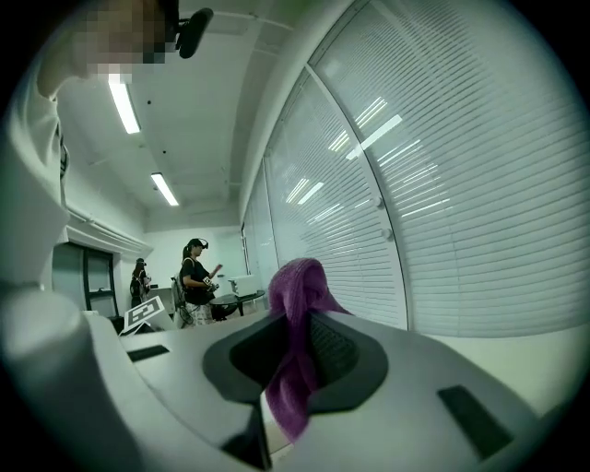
<question>What is the depth value of the surface at x=326, y=115?</question>
<answer>~58.0 cm</answer>
<question>Measure the straight-line distance from the surface at x=307, y=318 to the surface at x=385, y=263.</question>
<answer>~44.5 cm</answer>
<question>Which object lies further away from the lens, the surface at x=383, y=162 or the surface at x=282, y=143?</question>
<answer>the surface at x=282, y=143</answer>
<question>Guess how far the surface at x=385, y=263 is from the lens.</question>
<answer>~42.5 cm</answer>
<question>What's the distance between the surface at x=282, y=143 and the surface at x=326, y=115?</question>
<answer>~62.9 cm</answer>
<question>Does the gap between the lens and the surface at x=370, y=167 exceed 33 cm? (yes/no)</question>
<answer>yes</answer>
<question>Taking depth into account, what's the distance between the surface at x=383, y=162 and the surface at x=261, y=281?</question>
<answer>~227.0 cm</answer>
<question>i need the depth for the surface at x=261, y=281</question>
<answer>~224.3 cm</answer>
